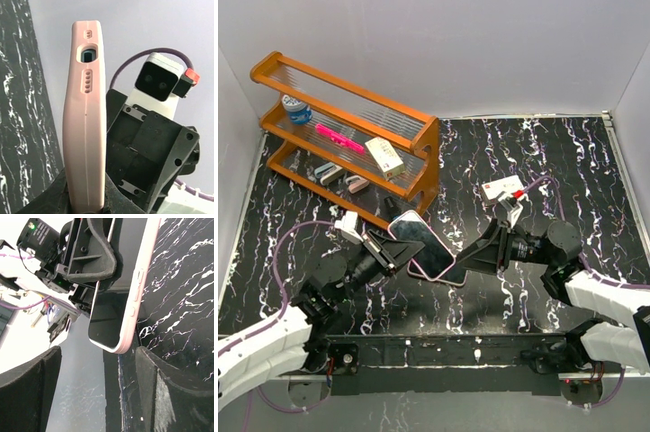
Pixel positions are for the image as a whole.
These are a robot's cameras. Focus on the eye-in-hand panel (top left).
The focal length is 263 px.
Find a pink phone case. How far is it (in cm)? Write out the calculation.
Location: (83, 118)
Edges: (63, 152), (105, 152)
Size in the image = 105 - 63 = 42 px
True size: about 1.4 cm
Depth = focal length * true size / size in the image = 263 * 1.4 / 42 = 8.8 cm
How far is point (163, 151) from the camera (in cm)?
28.7
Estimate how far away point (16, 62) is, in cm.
56.7
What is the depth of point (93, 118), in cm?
8.3
